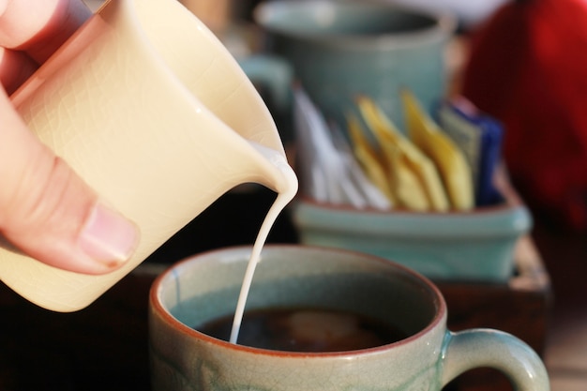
Which has the larger distance to the camera, the mug rim at column 284, row 353 or the blue sugar packet at column 474, row 143?
A. the mug rim
B. the blue sugar packet
Answer: B
distance from camera to the yellow sugar packet at column 440, row 153?
A. 52.4 centimeters
B. 25.1 centimeters
Answer: A
Which object, the teal ceramic dish or pixel column 238, row 112, has more distance to the camera?
A. the teal ceramic dish
B. pixel column 238, row 112
Answer: A
